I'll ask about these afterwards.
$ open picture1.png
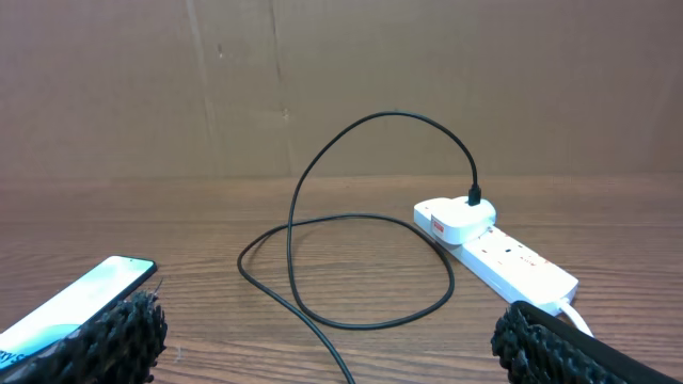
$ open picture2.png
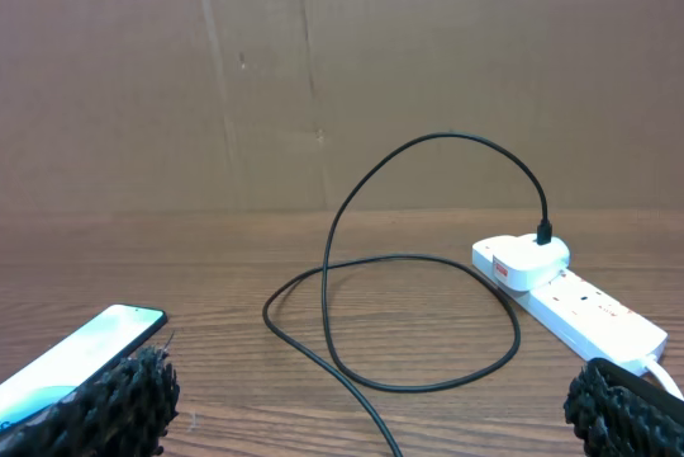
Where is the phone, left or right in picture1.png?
left
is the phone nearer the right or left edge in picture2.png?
left
